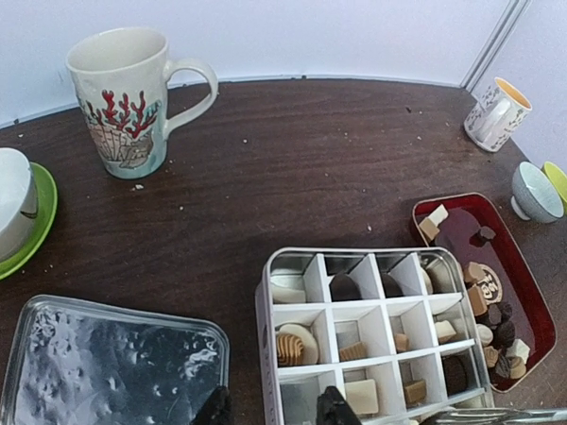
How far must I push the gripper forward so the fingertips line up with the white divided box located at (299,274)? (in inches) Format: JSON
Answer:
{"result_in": 6.9}
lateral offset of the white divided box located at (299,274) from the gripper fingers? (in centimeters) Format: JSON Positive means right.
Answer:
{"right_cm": 2.0}
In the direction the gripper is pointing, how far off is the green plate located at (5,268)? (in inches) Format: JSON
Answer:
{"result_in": 4.9}
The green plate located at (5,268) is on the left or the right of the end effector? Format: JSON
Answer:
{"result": "left"}
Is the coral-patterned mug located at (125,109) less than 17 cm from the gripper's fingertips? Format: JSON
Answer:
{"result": false}
